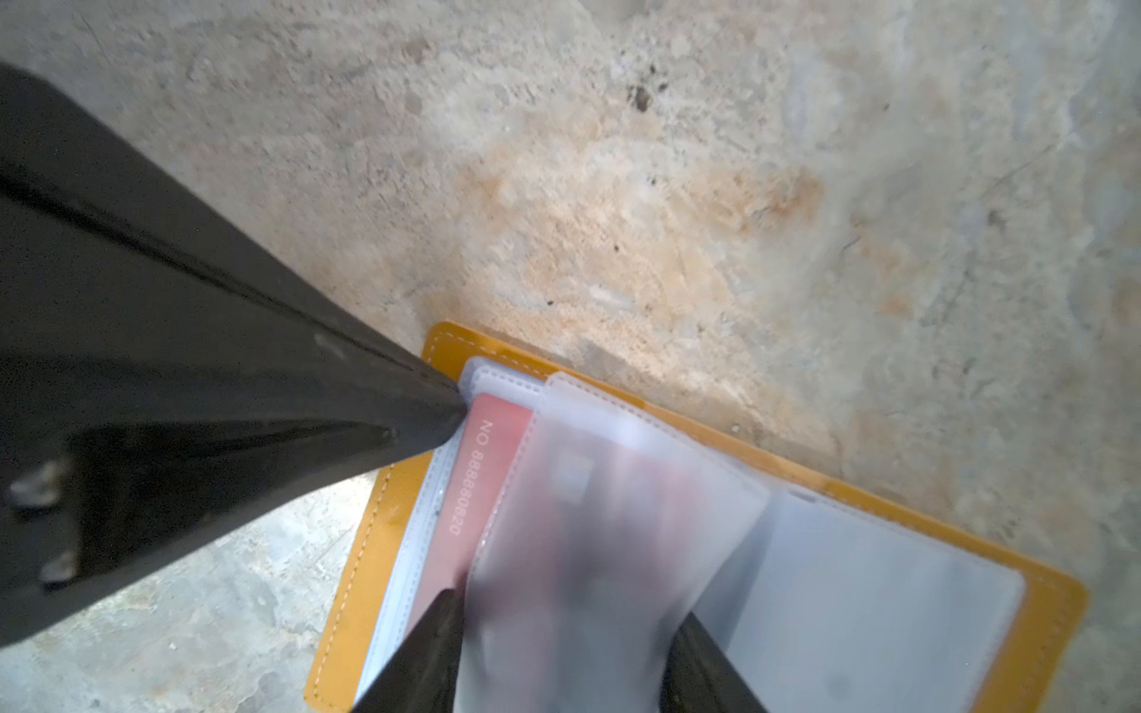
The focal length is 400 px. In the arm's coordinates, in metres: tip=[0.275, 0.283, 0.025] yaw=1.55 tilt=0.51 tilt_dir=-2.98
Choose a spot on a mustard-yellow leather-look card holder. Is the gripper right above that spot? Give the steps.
Mustard-yellow leather-look card holder: pixel (370, 556)
Where the gripper would land: (545, 613)
Offset right in the picture ≈ -0.049 m
Offset up in the picture ≈ 0.008 m
Picture right, in the arm's axes = (cos(yaw), sin(yaw)) = (cos(1.55), sin(1.55)) = (0.021, 1.000)
Picture up, in the arm's axes = (-sin(yaw), cos(yaw)) = (-1.000, 0.021)
Move = offset right × picture right + offset up × picture up = -0.049 × (0.021, 1.000) + 0.008 × (-1.000, 0.021) = (-0.009, -0.049) m
Goal = tip + move = (0.275, 0.283) + (-0.009, -0.049) = (0.266, 0.234) m
Distance to move = √((-0.009)² + (-0.049)²) = 0.050 m
Lined up (within 0.02 m)? 0.050 ≥ 0.02, so no
